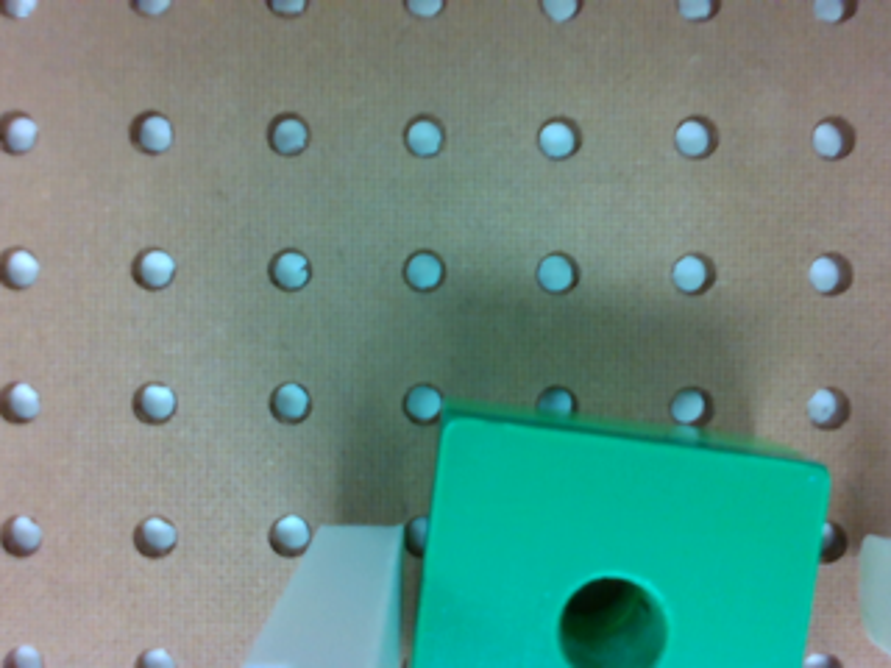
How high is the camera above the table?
The camera is at 161mm.
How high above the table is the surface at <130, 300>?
It's 0mm up.
